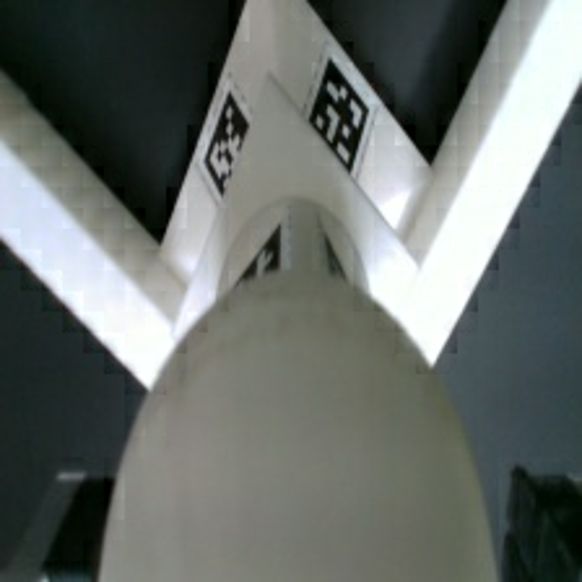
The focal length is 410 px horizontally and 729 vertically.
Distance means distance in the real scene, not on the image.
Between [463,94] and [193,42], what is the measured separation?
0.115 metres

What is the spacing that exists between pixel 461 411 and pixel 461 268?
0.214 feet

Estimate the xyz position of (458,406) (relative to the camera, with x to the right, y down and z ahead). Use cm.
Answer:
(8.2, 3.4, 20.8)

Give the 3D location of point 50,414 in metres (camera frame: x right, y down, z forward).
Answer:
(-0.122, 0.036, 0.206)

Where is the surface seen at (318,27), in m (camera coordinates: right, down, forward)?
(0.009, -0.057, 0.161)

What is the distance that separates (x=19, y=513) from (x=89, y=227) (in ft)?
0.394

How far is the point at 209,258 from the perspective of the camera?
125mm

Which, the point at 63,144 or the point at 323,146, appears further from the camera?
the point at 63,144

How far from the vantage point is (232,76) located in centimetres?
16.4

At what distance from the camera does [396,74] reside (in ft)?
0.573

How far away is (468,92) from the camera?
0.173 m

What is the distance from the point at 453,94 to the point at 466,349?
0.070m

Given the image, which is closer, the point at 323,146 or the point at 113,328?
the point at 323,146

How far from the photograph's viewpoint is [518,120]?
0.149m

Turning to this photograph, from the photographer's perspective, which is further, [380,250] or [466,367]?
[466,367]

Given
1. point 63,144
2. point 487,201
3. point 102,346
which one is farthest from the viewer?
point 102,346

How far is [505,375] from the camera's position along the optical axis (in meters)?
0.204

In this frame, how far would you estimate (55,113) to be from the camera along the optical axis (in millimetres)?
175

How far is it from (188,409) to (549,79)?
0.149 m

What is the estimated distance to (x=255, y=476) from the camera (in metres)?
0.048

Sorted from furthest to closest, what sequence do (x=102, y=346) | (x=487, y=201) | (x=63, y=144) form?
(x=102, y=346) → (x=63, y=144) → (x=487, y=201)

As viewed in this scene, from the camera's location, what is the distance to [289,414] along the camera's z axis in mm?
50

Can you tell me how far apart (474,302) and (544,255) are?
3.4cm
